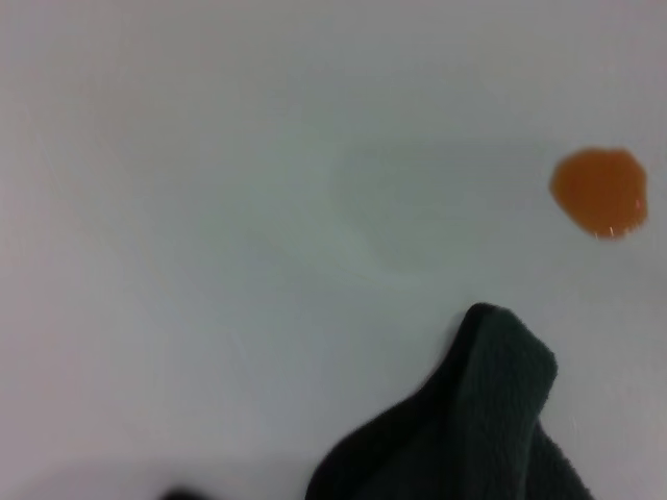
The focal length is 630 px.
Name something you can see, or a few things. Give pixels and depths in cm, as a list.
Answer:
- blot [600,192]: 26.6 cm

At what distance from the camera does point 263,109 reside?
277 mm

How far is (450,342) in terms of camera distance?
231 millimetres

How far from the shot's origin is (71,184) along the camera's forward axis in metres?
0.251

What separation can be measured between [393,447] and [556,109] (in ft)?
0.569

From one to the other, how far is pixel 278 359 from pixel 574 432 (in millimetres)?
104

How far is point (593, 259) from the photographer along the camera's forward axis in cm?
25.3

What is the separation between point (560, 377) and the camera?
22.7 centimetres

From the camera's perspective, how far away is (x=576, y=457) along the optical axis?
21.4 centimetres

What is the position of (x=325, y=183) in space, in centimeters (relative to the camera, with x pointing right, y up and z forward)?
(0.0, 2.8, 26.1)

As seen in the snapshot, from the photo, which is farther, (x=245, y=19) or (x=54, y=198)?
(x=245, y=19)

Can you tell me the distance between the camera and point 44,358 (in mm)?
216

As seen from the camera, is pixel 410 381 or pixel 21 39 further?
pixel 21 39

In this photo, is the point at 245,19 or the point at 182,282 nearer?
the point at 182,282

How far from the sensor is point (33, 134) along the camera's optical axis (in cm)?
26.1

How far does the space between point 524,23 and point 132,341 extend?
0.784 feet

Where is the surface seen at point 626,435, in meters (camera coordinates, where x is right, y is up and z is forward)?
(0.103, -0.063, 0.219)

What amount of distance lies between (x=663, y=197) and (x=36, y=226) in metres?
0.253
